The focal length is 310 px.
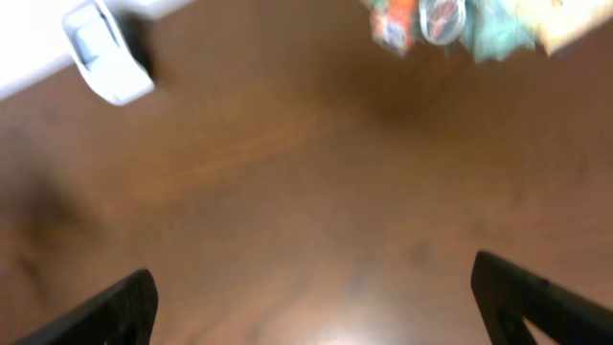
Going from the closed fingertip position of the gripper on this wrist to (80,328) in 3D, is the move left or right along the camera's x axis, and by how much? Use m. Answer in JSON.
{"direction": "left", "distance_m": 0.044}

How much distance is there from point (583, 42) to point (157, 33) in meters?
0.640

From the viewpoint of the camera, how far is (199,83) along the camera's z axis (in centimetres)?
50.8

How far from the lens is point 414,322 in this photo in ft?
1.167

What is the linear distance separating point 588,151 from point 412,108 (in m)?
0.200

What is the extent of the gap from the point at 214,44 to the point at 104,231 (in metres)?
0.350

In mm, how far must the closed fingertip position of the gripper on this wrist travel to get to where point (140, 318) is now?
45

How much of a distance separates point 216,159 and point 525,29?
0.446 m

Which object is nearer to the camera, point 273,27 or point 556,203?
point 556,203

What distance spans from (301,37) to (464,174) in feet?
1.014

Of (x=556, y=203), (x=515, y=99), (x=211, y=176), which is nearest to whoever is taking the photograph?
(x=556, y=203)

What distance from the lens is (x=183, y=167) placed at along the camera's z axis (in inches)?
18.87

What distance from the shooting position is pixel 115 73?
18.67 inches

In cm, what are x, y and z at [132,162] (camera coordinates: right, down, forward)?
(-27.9, -1.5, 50.5)

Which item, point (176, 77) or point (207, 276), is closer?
point (207, 276)

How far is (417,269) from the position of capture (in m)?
0.368

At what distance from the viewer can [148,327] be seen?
87mm

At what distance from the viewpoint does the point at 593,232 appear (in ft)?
1.091

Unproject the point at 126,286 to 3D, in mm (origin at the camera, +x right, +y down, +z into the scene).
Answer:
(-44, 28, 76)

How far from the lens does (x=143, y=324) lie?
0.276 ft

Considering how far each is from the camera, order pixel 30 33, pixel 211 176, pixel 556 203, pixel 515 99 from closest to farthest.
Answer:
1. pixel 556 203
2. pixel 515 99
3. pixel 211 176
4. pixel 30 33

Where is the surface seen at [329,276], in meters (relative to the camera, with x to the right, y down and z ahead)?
(0.032, 0.132, 0.391)

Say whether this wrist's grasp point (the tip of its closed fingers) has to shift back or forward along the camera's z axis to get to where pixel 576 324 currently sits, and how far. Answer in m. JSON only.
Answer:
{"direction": "back", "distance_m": 0.036}

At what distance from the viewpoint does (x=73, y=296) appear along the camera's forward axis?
18.73 inches

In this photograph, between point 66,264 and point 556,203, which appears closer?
point 556,203

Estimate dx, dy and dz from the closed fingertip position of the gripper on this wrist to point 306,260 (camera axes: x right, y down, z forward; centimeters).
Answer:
(0.5, 8.0, 30.7)

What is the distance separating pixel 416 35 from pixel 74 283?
632 millimetres
